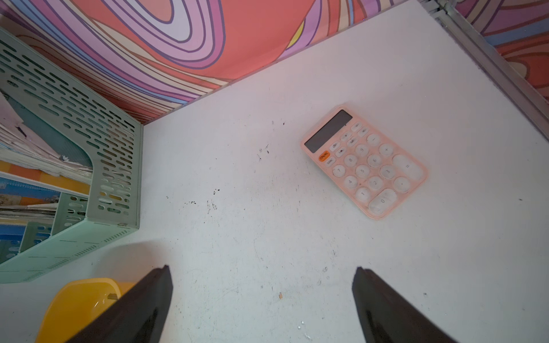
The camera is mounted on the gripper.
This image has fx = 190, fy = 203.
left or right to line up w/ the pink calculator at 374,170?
right
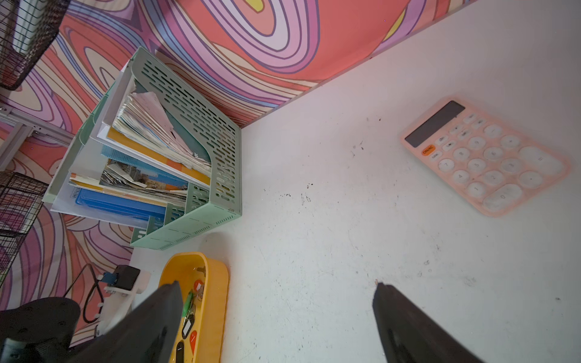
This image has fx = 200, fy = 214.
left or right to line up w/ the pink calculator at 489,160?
right
